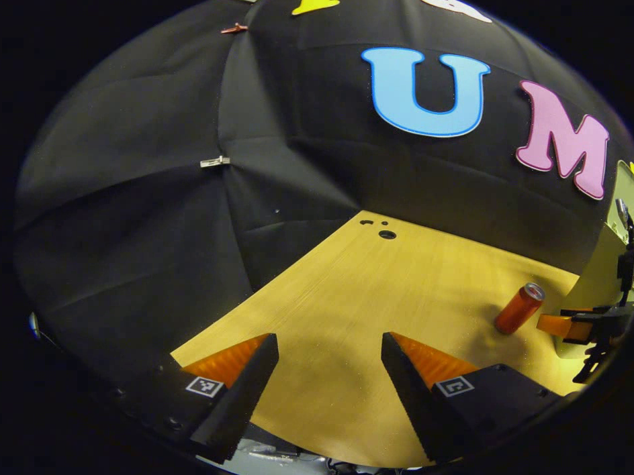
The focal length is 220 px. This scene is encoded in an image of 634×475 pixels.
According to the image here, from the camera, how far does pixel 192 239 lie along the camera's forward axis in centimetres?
60.2

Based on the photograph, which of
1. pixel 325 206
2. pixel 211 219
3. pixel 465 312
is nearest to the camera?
pixel 465 312

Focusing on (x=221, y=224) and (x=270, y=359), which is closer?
(x=270, y=359)

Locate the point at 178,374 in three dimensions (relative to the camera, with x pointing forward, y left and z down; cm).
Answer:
(6.7, 6.9, 7.5)

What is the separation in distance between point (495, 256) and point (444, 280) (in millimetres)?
285

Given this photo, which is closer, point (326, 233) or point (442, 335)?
point (442, 335)

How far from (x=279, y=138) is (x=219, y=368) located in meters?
0.74

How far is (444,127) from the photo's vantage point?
1.361ft

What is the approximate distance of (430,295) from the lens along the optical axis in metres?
0.40

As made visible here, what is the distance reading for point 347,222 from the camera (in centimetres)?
73.5

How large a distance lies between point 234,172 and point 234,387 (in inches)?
27.32

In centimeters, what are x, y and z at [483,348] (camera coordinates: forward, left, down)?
(25.3, -30.5, 23.1)

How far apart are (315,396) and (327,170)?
0.70 m

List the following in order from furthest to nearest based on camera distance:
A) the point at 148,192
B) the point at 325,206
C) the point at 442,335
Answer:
1. the point at 325,206
2. the point at 148,192
3. the point at 442,335

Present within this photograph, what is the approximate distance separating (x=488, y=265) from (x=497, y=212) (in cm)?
18.1

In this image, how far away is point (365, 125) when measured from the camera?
1.741 feet

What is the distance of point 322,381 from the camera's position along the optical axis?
0.24m

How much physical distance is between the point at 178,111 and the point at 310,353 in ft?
2.44

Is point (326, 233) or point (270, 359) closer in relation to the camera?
point (270, 359)

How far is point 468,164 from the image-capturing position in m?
0.44

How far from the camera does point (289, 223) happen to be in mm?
811

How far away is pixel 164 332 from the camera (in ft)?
1.82

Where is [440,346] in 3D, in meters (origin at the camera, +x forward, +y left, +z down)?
(0.282, -0.212, 0.213)
